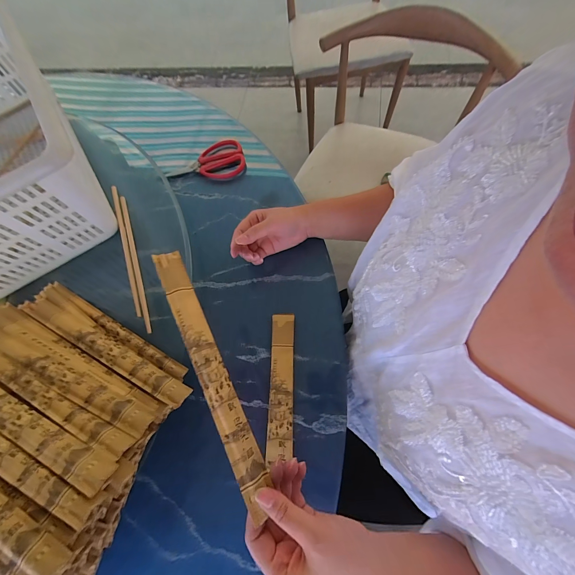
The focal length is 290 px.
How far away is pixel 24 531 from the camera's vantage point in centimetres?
23.7

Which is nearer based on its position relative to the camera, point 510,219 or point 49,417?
point 510,219

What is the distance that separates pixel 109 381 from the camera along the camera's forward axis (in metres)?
0.34

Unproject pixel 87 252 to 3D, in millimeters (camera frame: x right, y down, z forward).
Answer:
(-340, -59, 486)

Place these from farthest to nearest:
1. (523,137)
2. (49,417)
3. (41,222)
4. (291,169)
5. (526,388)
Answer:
(291,169) → (41,222) → (49,417) → (523,137) → (526,388)

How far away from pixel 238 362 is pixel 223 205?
0.29 m

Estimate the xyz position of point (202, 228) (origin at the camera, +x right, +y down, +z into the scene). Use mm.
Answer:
(-152, -107, 516)

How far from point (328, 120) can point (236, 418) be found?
1863 millimetres

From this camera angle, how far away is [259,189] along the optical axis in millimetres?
524

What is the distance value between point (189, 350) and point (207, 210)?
326 millimetres

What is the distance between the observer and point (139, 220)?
0.53 m

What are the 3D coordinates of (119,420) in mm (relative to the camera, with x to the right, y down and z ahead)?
(-181, 143, 308)

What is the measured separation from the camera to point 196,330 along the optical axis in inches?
11.13

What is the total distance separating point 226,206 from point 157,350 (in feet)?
0.91

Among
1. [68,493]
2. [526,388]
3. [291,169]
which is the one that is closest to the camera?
[526,388]

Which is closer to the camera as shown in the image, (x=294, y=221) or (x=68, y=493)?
(x=68, y=493)

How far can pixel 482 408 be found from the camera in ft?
0.69

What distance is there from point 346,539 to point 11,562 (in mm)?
268

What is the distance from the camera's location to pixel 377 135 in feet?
3.19

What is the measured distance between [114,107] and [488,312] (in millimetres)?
1263

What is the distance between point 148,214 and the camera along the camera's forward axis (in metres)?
0.53

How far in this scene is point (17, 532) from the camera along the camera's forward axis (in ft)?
0.77

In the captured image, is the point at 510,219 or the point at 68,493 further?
the point at 68,493
